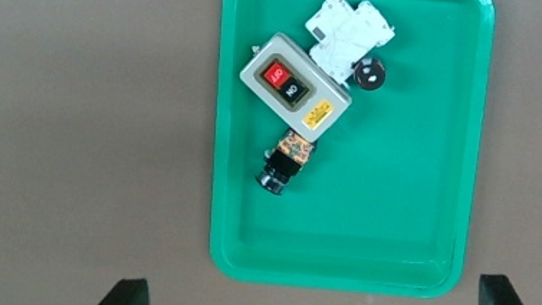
How far do I need to slide sideways to line up with the green tray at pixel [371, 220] (inches)? Digits only. Positive means left.
-1.2
